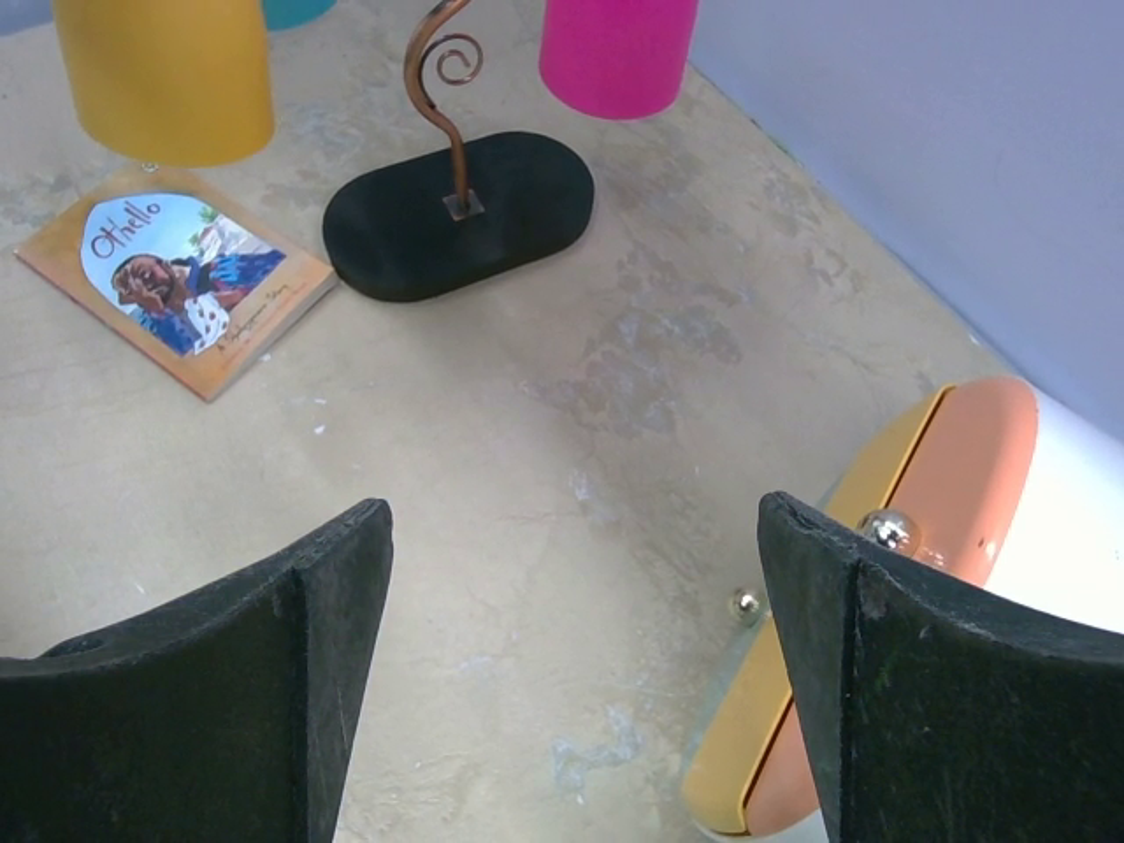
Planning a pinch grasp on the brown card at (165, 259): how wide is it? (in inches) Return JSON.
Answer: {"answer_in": 5.3}
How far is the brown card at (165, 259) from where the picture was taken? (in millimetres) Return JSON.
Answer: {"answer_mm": 508}
